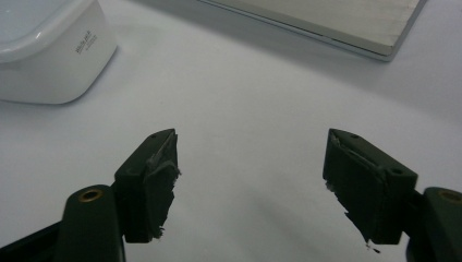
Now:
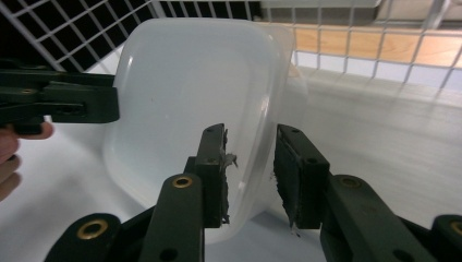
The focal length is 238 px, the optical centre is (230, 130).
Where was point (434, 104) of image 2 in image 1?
out of view
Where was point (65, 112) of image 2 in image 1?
moved
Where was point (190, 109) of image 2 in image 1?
out of view
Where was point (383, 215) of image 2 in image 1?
on the gripper
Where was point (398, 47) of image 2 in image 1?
out of view
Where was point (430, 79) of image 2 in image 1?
out of view
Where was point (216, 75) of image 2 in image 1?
out of view
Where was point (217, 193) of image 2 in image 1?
on the gripper
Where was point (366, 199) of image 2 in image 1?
on the gripper
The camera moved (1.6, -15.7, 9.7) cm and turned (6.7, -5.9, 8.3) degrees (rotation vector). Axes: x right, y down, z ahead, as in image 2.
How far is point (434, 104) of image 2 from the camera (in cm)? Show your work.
Same point in image 1: out of view, so can't triangulate
Estimated depth ≈ 17.9 cm
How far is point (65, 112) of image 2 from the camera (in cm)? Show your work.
Same point in image 1: it moved, so can't triangulate
Estimated depth ≈ 14.1 cm
